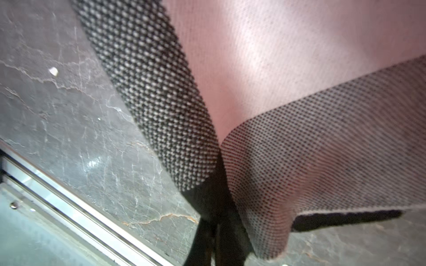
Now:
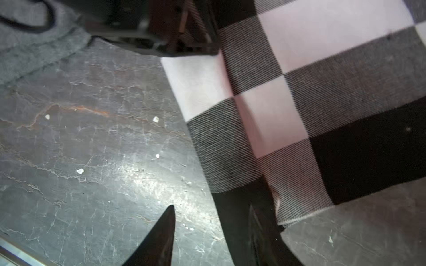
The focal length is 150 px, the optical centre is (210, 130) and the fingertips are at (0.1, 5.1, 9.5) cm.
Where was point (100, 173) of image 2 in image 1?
[78, 76]
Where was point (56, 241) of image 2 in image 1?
[55, 159]
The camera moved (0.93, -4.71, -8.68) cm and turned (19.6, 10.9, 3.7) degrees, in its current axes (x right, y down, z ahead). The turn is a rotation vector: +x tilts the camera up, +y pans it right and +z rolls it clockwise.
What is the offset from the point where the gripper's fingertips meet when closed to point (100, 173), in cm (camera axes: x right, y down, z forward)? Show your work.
Match in image 1: (78, 76)
Lens distortion: small
Corrected for the turn = (78, 76) rotated by (-19.6, -10.9, -3.7) degrees = (25, 135)
Disparity in x = 25 - 100 = -75 px
Pixels from centre = 25 - 210 = -185 px
Depth = (focal length * move right - pixels from centre * move ahead) / disparity = (150 * 0.93 - (-185) * (-8.68)) / (-75) = (139.5 - 1605.8) / (-75) = -1466.3 / (-75) = 19.6 cm
Right of the camera ~ -14.5 cm
Down from the camera ~ 5.3 cm
From the fingertips = (right, down, depth) - fingertips = (-14.5, 5.3, 19.6) - (0.1, 5.1, 9.5) = (-14.6, 0.2, 10.1) cm
If I closed now, would that point be between the fingertips? no
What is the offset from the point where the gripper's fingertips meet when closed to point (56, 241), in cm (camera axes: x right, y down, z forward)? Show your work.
Match in image 1: (55, 159)
Lens distortion: small
Corrected for the turn = (55, 159) rotated by (-19.6, -10.9, -3.7) degrees = (-56, 256)
Disparity in x = -56 - 56 = -112 px
Pixels from centre = -56 - 210 = -266 px
Depth = (focal length * move right - pixels from centre * move ahead) / disparity = (150 * 0.93 - (-266) * (-8.68)) / (-112) = (139.5 - 2308.88) / (-112) = -2169.38 / (-112) = 19.4 cm
Right of the camera ~ -20.0 cm
Down from the camera ~ 13.5 cm
From the fingertips = (right, down, depth) - fingertips = (-20.0, 13.5, 19.4) - (0.1, 5.1, 9.5) = (-20.1, 8.4, 9.9) cm
If I closed now, would that point be between the fingertips? no
